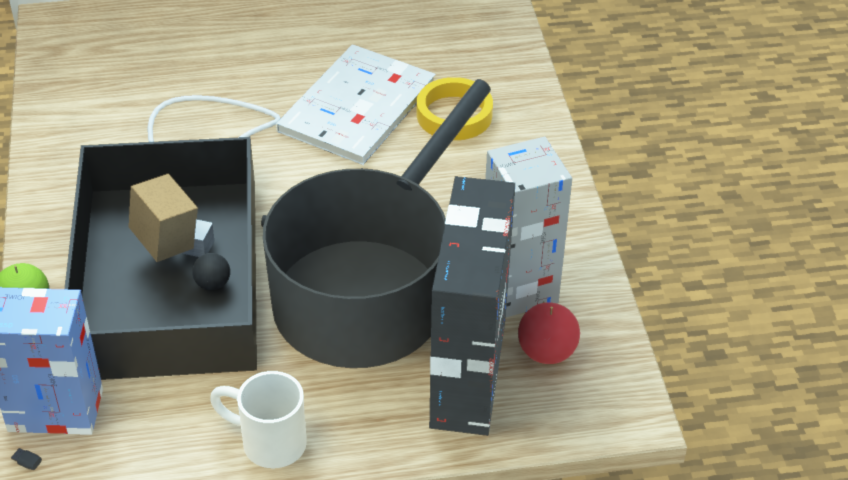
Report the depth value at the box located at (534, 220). About 156cm from the camera.
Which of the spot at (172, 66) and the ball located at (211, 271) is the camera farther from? Probably the spot at (172, 66).
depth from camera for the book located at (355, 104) Close to 189cm.
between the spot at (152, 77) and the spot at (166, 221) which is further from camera The spot at (152, 77) is the farther one.
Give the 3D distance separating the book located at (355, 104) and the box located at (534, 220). I'd say 42cm.
